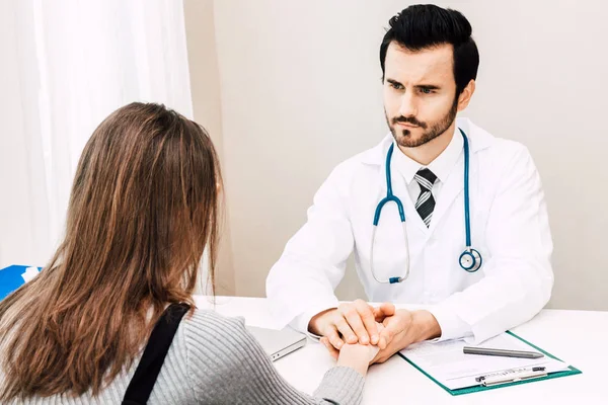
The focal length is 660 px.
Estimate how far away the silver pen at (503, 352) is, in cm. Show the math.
Opposite edges: (462, 350), (544, 356)
True size across the view ≈ 16.0 cm
Size in the image = √((544 − 462)² + (356 − 350)²) = 82 px
Depth = focal length × true size ÷ size in the image = 660 × 16.0 ÷ 82 = 128.8 cm
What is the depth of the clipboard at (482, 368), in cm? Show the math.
Opposite edges: (398, 353), (580, 372)
True size across the view ≈ 32.8 cm
Size in the image = √((580 − 398)² + (372 − 353)²) = 183 px
Depth = focal length × true size ÷ size in the image = 660 × 32.8 ÷ 183 = 118.3 cm
